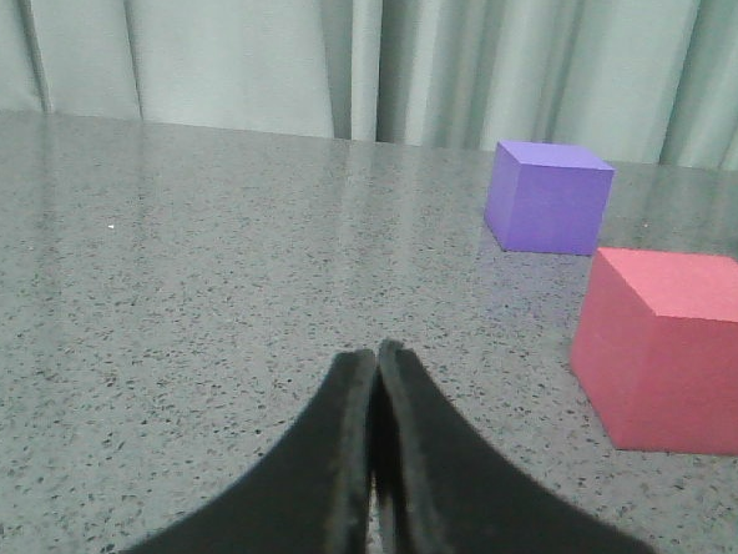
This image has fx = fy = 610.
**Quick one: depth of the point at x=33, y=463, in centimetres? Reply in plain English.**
The camera sees the point at x=33, y=463 at a depth of 20.6 cm.

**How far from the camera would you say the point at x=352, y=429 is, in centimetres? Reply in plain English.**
The range from the camera to the point at x=352, y=429 is 8.8 cm.

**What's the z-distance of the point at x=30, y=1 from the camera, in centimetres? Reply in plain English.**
In camera coordinates, the point at x=30, y=1 has a depth of 56.2 cm.

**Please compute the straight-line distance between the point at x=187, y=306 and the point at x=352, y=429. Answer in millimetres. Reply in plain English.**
Going straight from the point at x=187, y=306 to the point at x=352, y=429 covers 233 mm.

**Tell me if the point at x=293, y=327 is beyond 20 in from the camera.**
no

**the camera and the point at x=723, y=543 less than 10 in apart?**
yes

